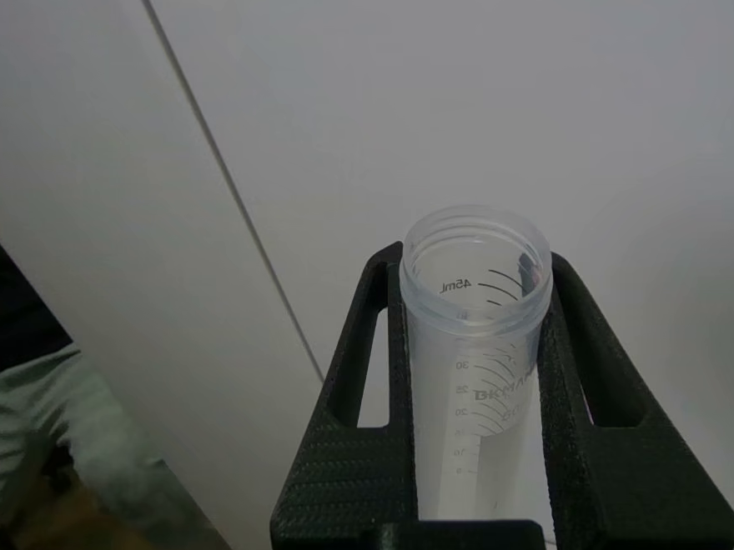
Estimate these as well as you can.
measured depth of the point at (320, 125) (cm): 31.8
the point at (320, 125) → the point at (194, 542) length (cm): 111.9
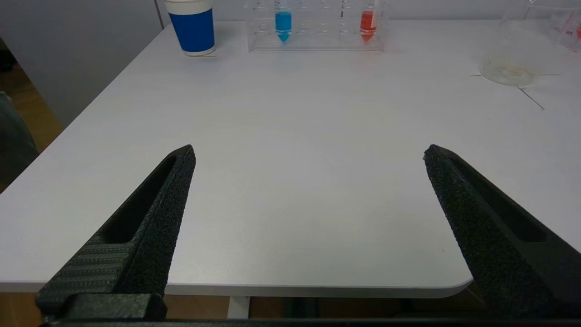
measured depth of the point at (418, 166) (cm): 30.4
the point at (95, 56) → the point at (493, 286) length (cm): 93.7
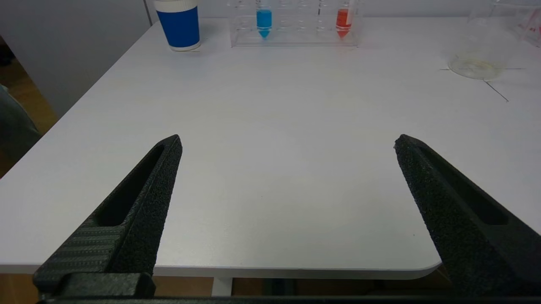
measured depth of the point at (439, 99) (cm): 38.0
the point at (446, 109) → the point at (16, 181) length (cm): 51.9
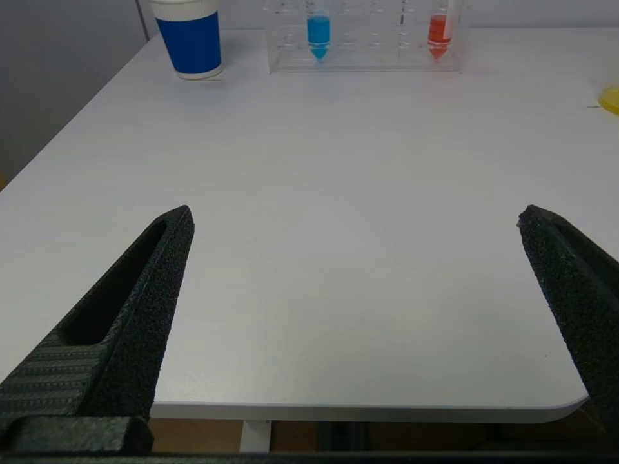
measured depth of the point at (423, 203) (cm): 33.0
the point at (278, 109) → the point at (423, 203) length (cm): 21.2
